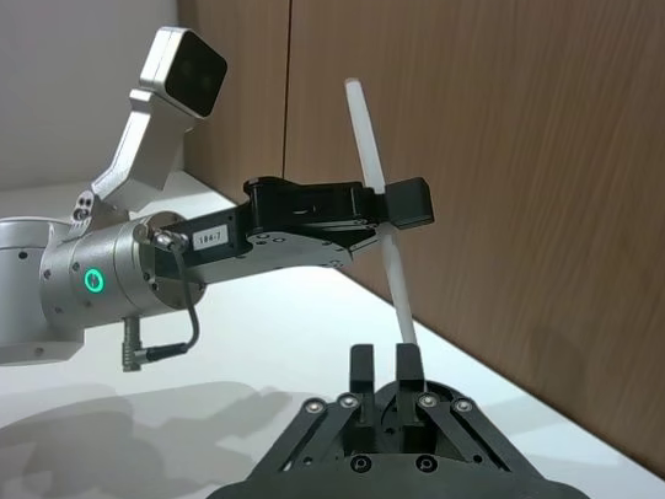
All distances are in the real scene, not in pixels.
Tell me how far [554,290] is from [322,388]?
22.6 cm

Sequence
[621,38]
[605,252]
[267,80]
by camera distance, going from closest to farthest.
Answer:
[621,38], [605,252], [267,80]

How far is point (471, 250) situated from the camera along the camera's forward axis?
0.477 metres

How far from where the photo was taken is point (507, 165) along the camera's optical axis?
42.5 cm

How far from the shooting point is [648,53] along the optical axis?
0.320m

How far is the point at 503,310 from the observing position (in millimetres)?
465

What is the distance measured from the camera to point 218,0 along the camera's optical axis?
738 mm

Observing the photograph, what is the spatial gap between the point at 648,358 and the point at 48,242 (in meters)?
0.433

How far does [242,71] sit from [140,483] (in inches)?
22.86

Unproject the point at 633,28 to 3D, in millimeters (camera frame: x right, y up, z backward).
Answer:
(208, 153, -324)

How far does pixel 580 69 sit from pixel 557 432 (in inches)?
11.97

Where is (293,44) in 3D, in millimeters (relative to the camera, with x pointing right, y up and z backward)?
(-50, 262, -620)

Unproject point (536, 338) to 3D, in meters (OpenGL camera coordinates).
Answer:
(0.191, -0.083, -0.442)

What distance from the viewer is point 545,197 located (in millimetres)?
403

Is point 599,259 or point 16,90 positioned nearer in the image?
point 599,259

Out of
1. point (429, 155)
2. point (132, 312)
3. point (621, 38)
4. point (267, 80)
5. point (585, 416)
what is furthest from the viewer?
point (267, 80)

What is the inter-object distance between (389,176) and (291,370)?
237mm

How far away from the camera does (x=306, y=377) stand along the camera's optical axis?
0.453 meters

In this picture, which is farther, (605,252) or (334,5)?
(334,5)

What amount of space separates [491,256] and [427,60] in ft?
0.655

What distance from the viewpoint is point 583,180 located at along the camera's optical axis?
1.229 ft

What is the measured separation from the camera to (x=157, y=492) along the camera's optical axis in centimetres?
34.0

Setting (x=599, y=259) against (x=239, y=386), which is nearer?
(x=599, y=259)
